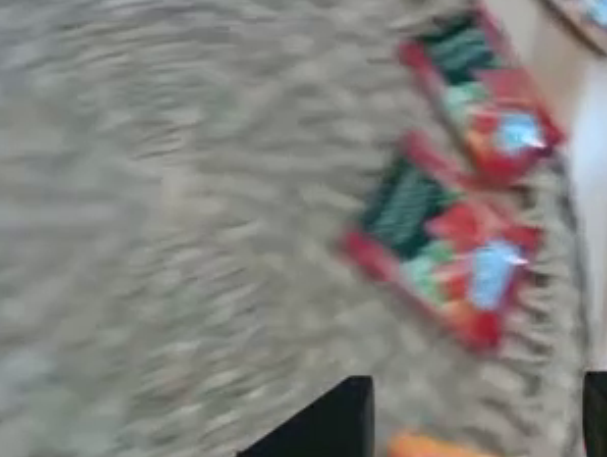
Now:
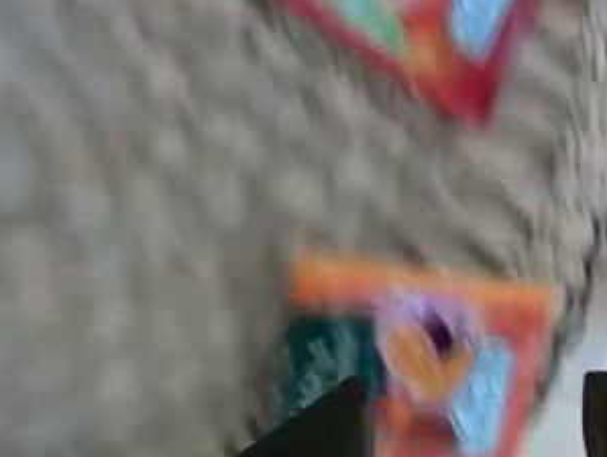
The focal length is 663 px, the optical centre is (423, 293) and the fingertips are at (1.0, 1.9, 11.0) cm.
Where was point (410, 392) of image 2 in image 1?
out of view
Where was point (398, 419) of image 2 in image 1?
out of view
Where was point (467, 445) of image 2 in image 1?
out of view
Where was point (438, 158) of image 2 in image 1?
[467, 378]
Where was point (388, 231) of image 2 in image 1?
[437, 427]
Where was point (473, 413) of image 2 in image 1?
out of view
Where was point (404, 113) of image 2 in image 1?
[446, 349]
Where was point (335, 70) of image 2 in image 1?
[405, 322]
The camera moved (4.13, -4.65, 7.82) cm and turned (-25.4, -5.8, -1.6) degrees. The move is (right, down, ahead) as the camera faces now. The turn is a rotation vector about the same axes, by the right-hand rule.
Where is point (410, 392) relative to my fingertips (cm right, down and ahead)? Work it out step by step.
Match in image 1: out of view, so can't triangulate
Estimated depth ≈ 17.7 cm
Right of the camera = (x − centre x) × depth / focal length = (410 − 423) × 17.7 / 663 = -0.3 cm
Down from the camera = (y − centre y) × depth / focal length = (392 − 293) × 17.7 / 663 = 2.6 cm
Offset = (right, down, depth) − fingertips = (-0.3, 2.6, 17.7) − (1.0, 1.9, 11.0) = (-1.3, 0.7, 6.7) cm
Between the fingers? no
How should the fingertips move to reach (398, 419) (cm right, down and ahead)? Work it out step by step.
Match in image 1: out of view, so can't triangulate
Estimated depth ≈ 17.7 cm
Right of the camera = (x − centre x) × depth / focal length = (398 − 423) × 17.7 / 663 = -0.7 cm
Down from the camera = (y − centre y) × depth / focal length = (419 − 293) × 17.7 / 663 = 3.4 cm
Offset = (right, down, depth) − fingertips = (-0.7, 3.4, 17.7) − (1.0, 1.9, 11.0) = (-1.7, 1.5, 6.7) cm
Between the fingers? no
